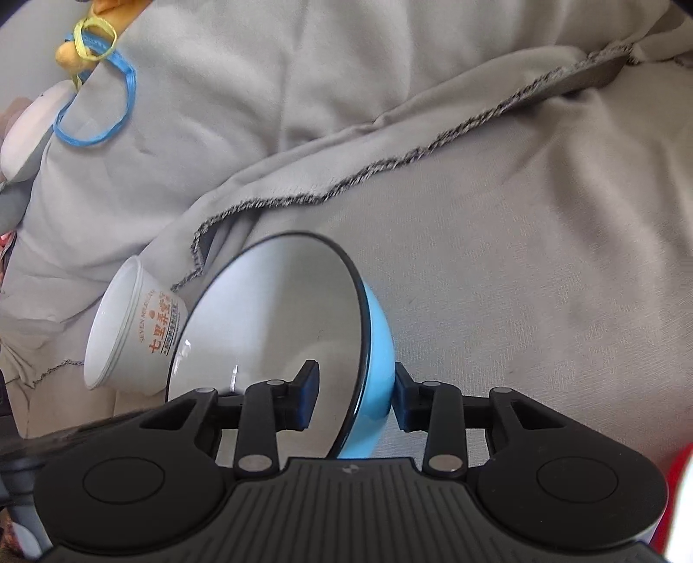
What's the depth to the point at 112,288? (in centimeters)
29.9 cm
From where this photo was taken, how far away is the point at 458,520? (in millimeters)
42 mm
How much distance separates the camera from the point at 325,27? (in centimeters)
22.5 cm
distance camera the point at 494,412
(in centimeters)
7.7 cm
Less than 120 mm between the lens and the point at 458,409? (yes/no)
Yes
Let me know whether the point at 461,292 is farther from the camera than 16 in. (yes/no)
No
